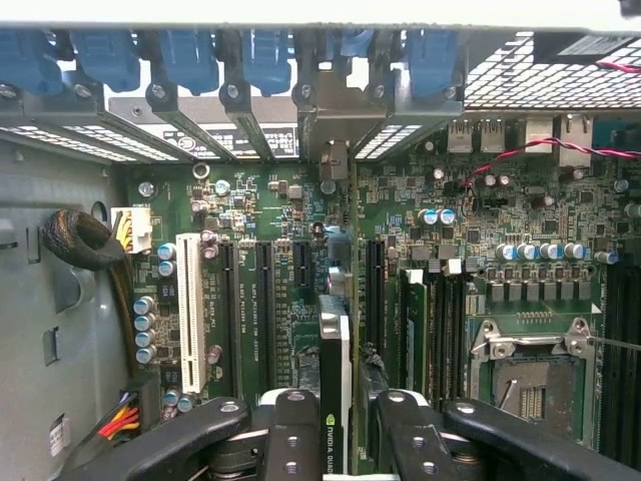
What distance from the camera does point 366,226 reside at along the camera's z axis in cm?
22.3

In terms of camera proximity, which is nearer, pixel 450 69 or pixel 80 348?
pixel 450 69

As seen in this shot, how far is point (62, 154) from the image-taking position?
169 millimetres

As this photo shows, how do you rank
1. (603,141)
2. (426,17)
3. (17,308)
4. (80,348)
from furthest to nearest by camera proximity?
(603,141), (80,348), (17,308), (426,17)

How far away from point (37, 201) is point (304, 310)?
137 mm

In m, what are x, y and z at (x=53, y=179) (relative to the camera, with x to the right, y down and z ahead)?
(-0.112, -0.027, 0.164)

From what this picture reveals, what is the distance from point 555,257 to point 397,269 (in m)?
0.089

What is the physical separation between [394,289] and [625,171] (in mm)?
151

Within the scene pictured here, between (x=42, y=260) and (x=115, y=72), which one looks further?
(x=42, y=260)

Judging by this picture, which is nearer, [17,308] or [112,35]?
[112,35]

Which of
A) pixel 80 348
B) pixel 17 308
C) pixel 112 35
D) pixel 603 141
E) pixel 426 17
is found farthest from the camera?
pixel 603 141

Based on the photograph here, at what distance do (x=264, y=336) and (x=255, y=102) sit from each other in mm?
143

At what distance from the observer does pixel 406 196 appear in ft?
0.731

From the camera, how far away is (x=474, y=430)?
0.095m

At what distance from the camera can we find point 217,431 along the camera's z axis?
0.300 feet

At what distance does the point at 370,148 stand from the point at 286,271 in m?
0.085

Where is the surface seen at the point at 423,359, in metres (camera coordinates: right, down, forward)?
(0.052, 0.057, 0.197)

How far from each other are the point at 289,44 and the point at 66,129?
0.078 meters

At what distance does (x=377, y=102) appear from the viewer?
113 millimetres

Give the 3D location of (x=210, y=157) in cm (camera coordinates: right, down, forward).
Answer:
(-5.7, -4.6, 20.8)

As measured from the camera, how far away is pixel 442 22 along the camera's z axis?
0.230ft

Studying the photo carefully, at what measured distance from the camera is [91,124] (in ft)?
0.391

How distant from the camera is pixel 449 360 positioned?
229 millimetres
